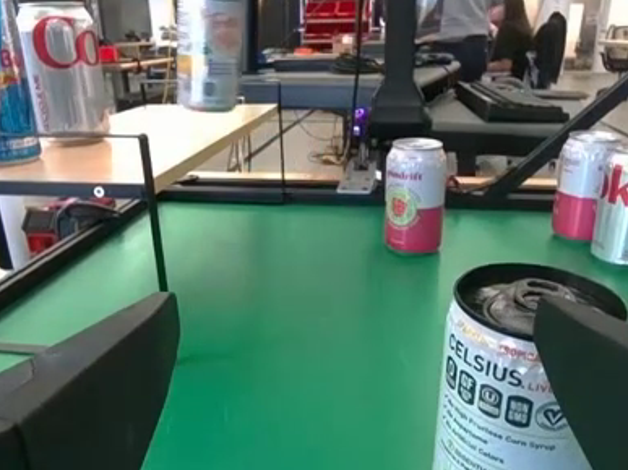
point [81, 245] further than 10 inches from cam Yep
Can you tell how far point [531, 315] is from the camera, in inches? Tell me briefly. Close to 6.4 inches.
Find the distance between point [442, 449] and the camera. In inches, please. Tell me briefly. I'd say 7.4 inches.
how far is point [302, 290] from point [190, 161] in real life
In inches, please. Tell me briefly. Roughly 6.7 inches in a straight line.
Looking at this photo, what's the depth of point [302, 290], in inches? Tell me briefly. That's 20.2 inches.
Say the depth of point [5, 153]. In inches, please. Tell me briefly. It's about 16.2 inches away.
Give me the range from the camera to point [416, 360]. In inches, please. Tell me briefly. It's about 15.9 inches away.
